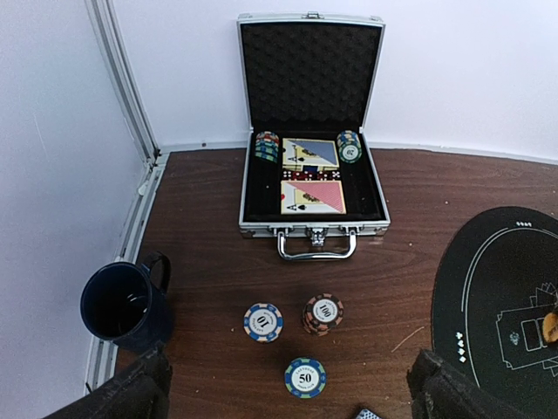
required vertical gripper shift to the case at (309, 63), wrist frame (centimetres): up 13.3
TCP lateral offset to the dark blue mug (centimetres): left 20.9
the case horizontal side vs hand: right
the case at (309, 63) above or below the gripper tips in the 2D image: above
